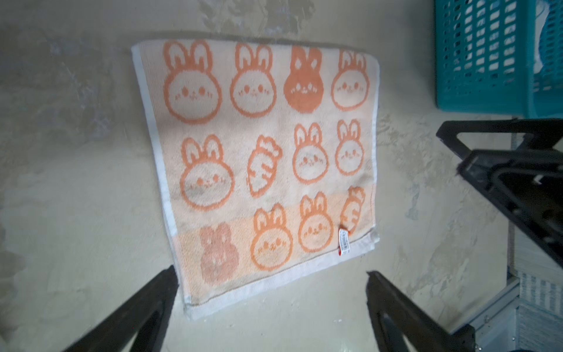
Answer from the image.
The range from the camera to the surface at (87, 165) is 16 cm.
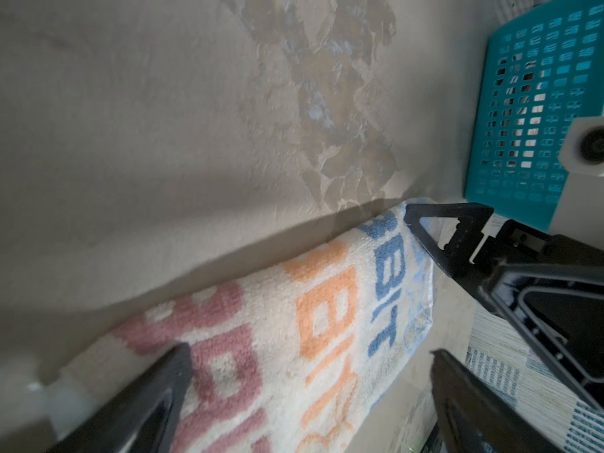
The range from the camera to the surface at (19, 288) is 7 cm.
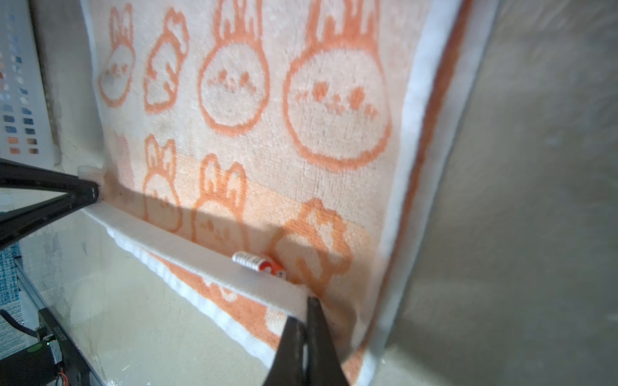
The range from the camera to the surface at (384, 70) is 8 cm.
